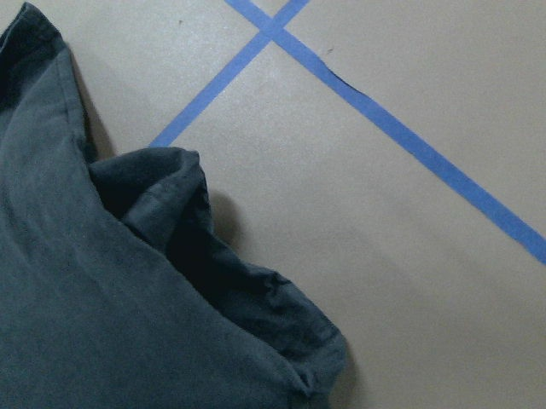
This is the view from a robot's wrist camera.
In the real scene, point <427, 228> and point <337, 45> are separated by 4.6 inches, point to point.
In this image, the depth of point <337, 45> is roughly 9.0 inches.
The depth of point <344, 37> is 9.0 inches.
Going straight from point <344, 37> to point <72, 300> covers 8.0 inches.
distance from point <141, 260> to point <344, 394> is roughly 4.6 inches
Along the camera's viewing axis, point <427, 228> is 7.8 inches out.
Point <344, 394> has a depth from the camera of 7.5 inches.
